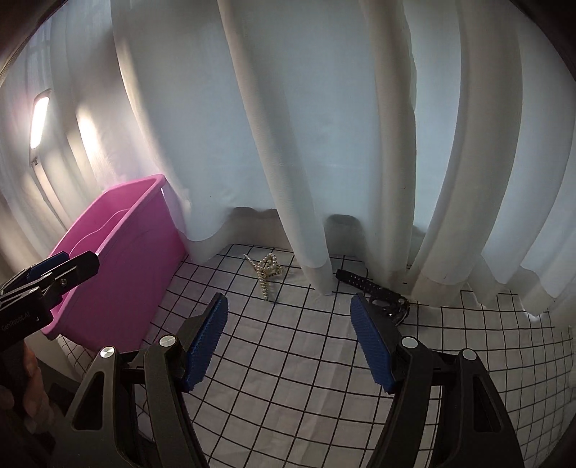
- Who is nearer to the camera, the pink tub or the surface at (232, 140)?
- It looks like the pink tub is nearer.
- What's the distance to the black studded strap from the camera position?
- Maybe 0.332 metres.
- Is the checked cloth at (295, 389) less than 0.4 metres out from the lens?
- yes
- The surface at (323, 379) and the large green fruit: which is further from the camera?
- No large green fruit in view, so I can't say.
